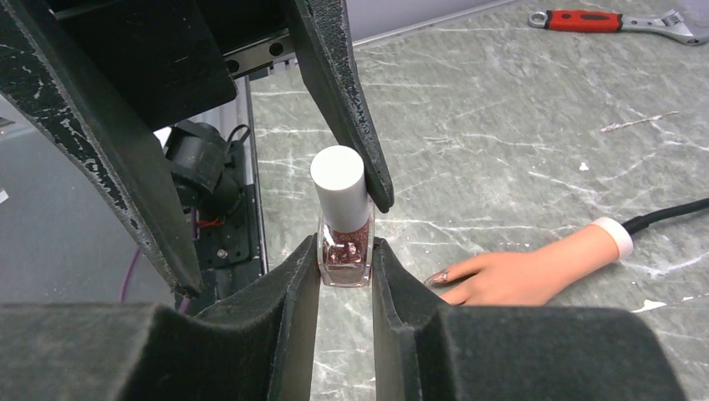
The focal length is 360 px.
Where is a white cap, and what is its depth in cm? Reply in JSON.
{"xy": [338, 164], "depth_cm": 10.6}
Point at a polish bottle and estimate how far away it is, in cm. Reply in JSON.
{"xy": [345, 225], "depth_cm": 12.2}
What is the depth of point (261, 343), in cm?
5.8
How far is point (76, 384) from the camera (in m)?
0.028
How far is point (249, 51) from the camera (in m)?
0.150
